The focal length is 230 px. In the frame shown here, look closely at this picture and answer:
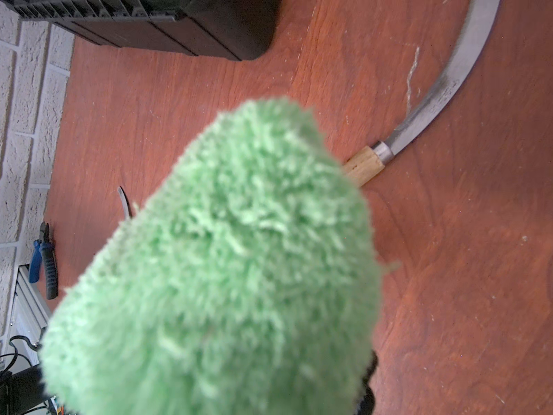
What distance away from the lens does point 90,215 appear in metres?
0.395

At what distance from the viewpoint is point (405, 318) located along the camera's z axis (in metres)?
0.180

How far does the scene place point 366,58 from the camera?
7.58 inches

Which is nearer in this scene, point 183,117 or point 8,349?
point 183,117

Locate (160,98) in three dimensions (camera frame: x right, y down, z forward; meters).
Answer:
(-0.161, -0.142, 0.309)

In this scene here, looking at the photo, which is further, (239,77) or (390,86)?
(239,77)

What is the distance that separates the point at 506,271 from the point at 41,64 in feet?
2.604

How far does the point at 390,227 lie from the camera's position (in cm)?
18.4

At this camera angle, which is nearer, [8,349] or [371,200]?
[371,200]

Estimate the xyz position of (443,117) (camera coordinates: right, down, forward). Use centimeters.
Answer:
(11.5, -5.8, 17.0)

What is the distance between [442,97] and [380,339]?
0.168 meters

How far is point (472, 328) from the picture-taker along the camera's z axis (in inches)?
6.44

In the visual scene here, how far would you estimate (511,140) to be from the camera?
0.156 m

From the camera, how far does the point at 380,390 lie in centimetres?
18.7

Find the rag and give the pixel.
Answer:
(217,269)

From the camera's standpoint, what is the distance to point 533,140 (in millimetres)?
152

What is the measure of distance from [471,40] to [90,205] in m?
0.527

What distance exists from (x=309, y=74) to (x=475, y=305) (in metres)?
0.204
